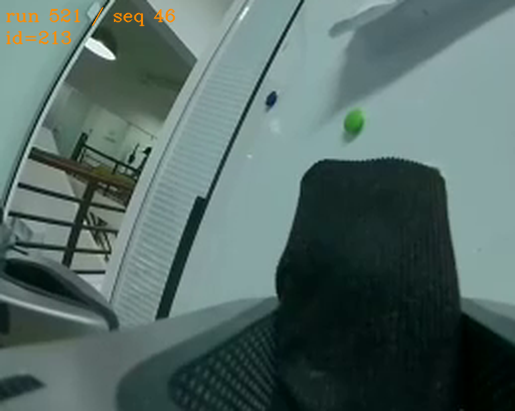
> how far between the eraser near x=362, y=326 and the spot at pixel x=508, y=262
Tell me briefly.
Roughly 113 millimeters.
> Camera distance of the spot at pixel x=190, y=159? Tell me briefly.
869 millimeters, roughly.
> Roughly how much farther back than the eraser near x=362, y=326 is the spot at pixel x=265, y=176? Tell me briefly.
Around 327 millimeters deeper.
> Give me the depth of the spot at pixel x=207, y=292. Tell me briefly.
About 448 millimeters.
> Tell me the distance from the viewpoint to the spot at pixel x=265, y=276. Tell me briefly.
It's roughly 337 millimeters from the lens.
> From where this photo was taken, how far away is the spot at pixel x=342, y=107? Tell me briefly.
The spot at pixel x=342, y=107 sits about 307 millimeters away.
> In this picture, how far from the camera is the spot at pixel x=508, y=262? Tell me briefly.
127 millimeters, roughly.
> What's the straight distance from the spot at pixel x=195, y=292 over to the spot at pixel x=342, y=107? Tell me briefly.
I get 356 millimeters.
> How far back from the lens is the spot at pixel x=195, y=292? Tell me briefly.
Close to 487 millimeters.
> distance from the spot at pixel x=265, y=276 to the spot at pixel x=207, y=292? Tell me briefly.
About 145 millimeters apart.
